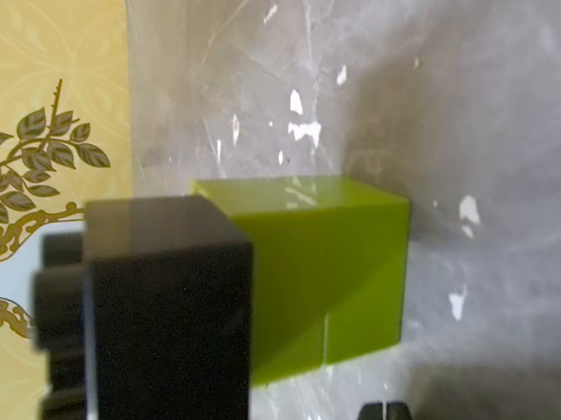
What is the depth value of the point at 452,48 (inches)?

From the viewpoint of this photo, the point at 452,48 is 3.1 inches away.

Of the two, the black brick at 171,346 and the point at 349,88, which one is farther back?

Looking at the black brick at 171,346 and the point at 349,88, the one further back is the point at 349,88.

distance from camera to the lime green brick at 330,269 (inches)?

The distance between the lens and the lime green brick at 330,269 is 3.4 inches.

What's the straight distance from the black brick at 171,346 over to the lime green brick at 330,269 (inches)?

Measured in 3D, the distance from the black brick at 171,346 to the lime green brick at 330,269 is 1.4 inches.

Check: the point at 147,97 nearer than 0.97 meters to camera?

yes

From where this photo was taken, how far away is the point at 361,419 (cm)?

The depth of the point at 361,419 is 8.8 centimeters.

